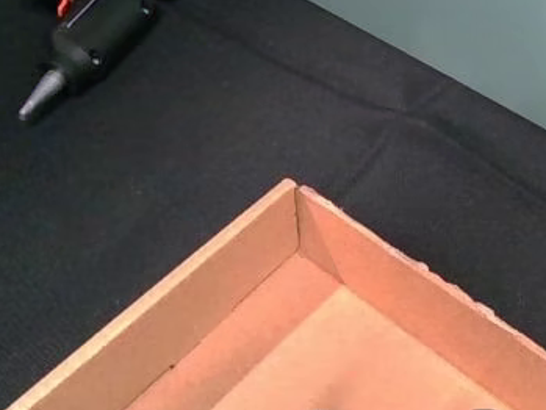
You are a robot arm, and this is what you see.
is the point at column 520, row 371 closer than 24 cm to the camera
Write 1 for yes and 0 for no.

1

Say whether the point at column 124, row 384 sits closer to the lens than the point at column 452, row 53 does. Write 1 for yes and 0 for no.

1

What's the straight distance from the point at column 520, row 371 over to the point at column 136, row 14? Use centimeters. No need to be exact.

25 cm.

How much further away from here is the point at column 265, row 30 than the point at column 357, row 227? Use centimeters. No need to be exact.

13 cm.

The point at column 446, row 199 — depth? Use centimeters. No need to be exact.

26 cm.

